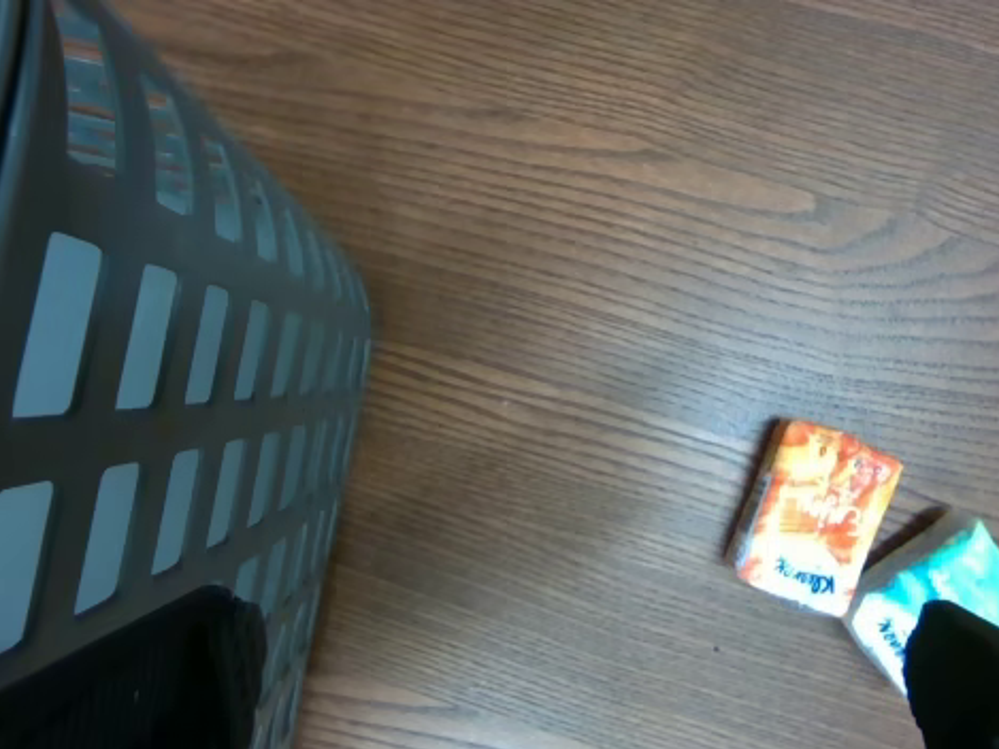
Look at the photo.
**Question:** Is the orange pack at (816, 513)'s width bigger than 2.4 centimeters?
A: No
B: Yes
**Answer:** B: Yes

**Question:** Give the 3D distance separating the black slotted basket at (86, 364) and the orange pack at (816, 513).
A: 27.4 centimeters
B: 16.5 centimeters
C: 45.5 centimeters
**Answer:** A: 27.4 centimeters

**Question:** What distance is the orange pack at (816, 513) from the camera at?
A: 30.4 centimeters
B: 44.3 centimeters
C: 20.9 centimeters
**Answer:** A: 30.4 centimeters

